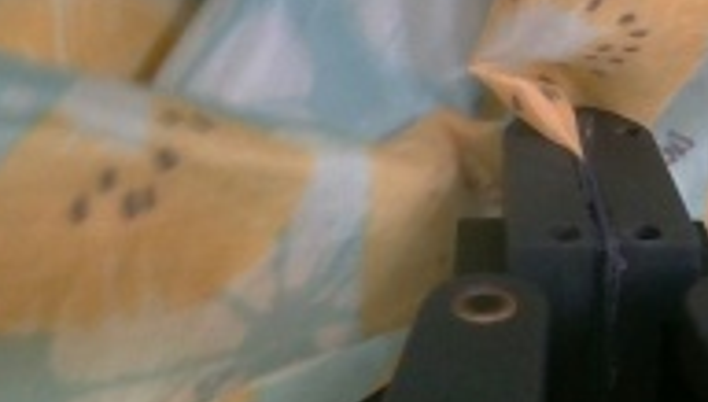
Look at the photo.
Measure how far the surface at (455,35) and the bag at (267,53) are from each other. Answer in a sentence.
I get 34 mm.
quick q: the bag at (267,53) under 100 mm from the cam? Reply YES or NO.
NO.
Estimate depth: the surface at (495,94). Answer in a sentence.
I'd say 132 mm.
I'd like the distance from the camera to the surface at (337,300). Tell me briefly.
Roughly 120 mm.
Please tell me the depth of the surface at (455,35) as seen from the camera. Answer in a sentence.
The surface at (455,35) sits about 144 mm away.
